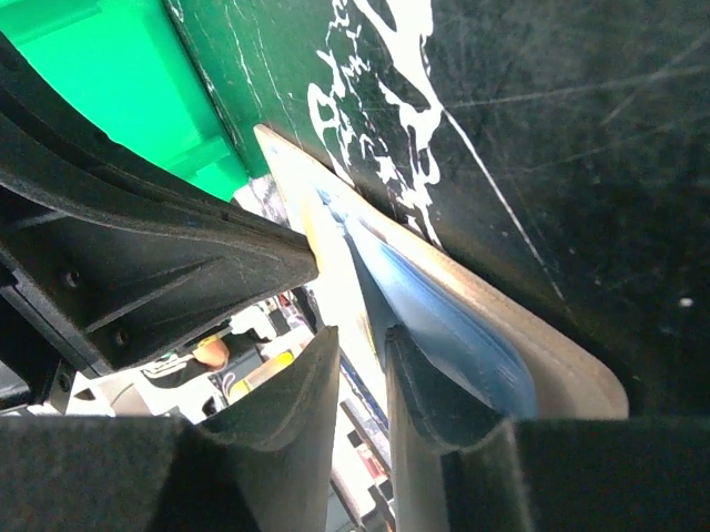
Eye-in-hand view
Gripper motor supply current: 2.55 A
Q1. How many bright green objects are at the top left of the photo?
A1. one

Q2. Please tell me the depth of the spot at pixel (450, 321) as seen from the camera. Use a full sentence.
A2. The spot at pixel (450, 321) lies at roughly 9.5 centimetres from the camera.

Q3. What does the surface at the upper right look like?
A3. dark, scratched and shiny

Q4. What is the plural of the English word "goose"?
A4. geese

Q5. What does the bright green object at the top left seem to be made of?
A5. It seems to be made of plastic.

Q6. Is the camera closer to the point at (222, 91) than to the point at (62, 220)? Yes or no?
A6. No.

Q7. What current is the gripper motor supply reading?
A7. 2.55 A

